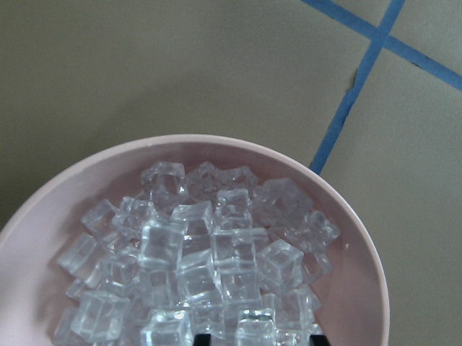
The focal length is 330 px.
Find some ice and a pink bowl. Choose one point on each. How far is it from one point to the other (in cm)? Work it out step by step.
Ice: pixel (98, 318), depth ≈ 19.4 cm
Pink bowl: pixel (354, 315), depth ≈ 19.2 cm
Difference across the image ≈ 14.8 cm
Depth difference = 19.4 − 19.2 = 0.2 cm
Distance = √(difference across the image² + depth difference²) = √(14.8² + 0.2²) = 14.8 cm
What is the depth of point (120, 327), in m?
0.199
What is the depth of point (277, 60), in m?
0.245
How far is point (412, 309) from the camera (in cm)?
28.5
